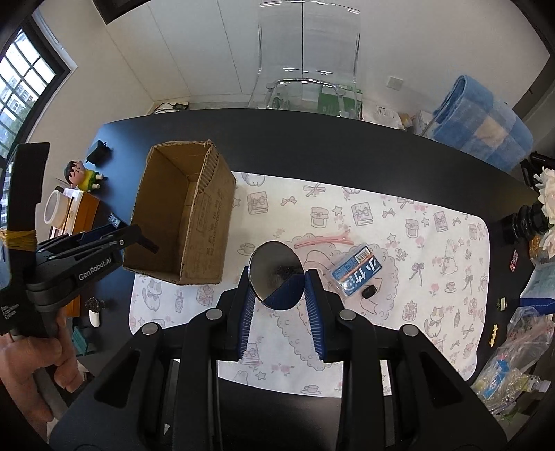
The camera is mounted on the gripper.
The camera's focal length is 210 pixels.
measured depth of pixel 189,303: 34.3 cm
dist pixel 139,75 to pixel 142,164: 135.6 cm
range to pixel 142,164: 43.9 cm
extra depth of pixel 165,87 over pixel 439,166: 86.6 cm
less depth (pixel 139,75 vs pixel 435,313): pixel 435,313
